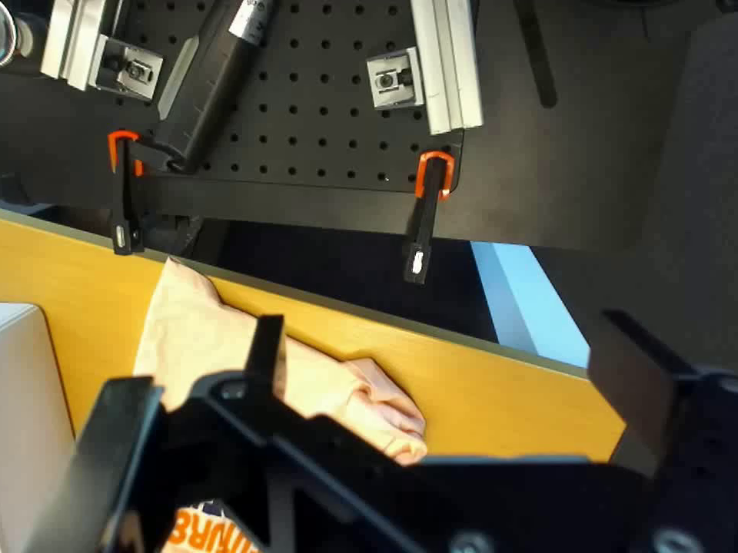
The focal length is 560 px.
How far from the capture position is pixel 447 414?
2.045 feet

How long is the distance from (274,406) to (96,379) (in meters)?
0.634

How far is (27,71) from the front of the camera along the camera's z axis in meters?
0.445

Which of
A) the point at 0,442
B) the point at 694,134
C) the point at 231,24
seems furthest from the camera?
the point at 694,134

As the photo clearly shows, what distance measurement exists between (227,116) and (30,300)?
0.353 m

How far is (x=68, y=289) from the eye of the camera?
0.619 metres

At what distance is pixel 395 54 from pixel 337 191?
125 millimetres

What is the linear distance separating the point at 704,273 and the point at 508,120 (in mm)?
1120

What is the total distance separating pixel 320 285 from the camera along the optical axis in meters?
1.354

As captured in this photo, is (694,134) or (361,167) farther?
(694,134)

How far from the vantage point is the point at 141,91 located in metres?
0.457

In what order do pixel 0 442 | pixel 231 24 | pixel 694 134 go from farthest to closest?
pixel 694 134 > pixel 0 442 > pixel 231 24

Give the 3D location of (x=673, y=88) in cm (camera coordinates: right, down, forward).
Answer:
(23.5, -14.6, 44.9)

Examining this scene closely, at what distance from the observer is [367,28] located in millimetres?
437

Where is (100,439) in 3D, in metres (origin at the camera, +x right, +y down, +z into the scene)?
(-0.047, 0.028, 0.096)

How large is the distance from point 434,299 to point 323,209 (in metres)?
0.862

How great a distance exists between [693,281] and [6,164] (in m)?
1.398

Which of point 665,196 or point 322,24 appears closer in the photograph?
point 322,24

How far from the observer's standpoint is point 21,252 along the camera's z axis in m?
0.611

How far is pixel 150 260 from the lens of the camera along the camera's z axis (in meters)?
0.593

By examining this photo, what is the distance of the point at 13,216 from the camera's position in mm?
615

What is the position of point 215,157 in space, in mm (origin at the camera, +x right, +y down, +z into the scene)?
(-134, -103, 485)
